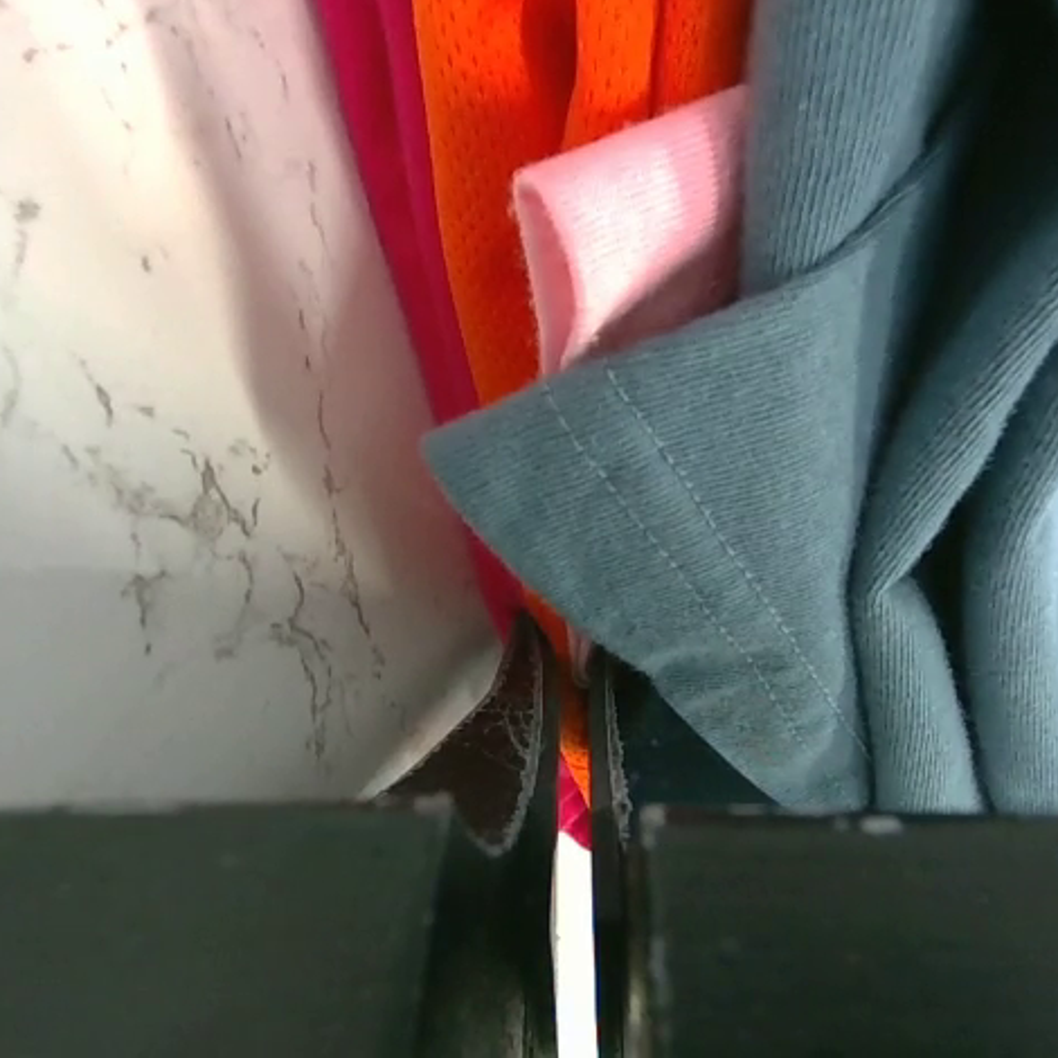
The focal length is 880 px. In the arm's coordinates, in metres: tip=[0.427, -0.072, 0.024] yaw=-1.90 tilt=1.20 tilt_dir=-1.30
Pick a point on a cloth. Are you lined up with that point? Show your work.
Cloth: at (809, 505)
Spot straight below the gripper: (576, 642)
Error right in the image ≈ -0.038 m (measured in the arm's xy plane; from this camera angle, the point appears right of the landing spot)
Error up in the image ≈ 0.040 m
Image right, in the arm's axes = (cos(yaw), sin(yaw)) = (cos(-1.90), sin(-1.90)) = (-0.323, -0.946)
Image up, in the arm's axes = (-sin(yaw), cos(yaw)) = (0.946, -0.323)
Move = error right × image right + error up × image up = -0.038 × (-0.323, -0.946) + 0.040 × (0.946, -0.323) = (0.050, 0.023) m
Goal = tip + move = (0.427, -0.072) + (0.050, 0.023) = (0.477, -0.049) m
Distance to move = √(0.050² + 0.023²) = 0.055 m
Lined up (within 0.02 m)? 0.055 ≥ 0.02, so no
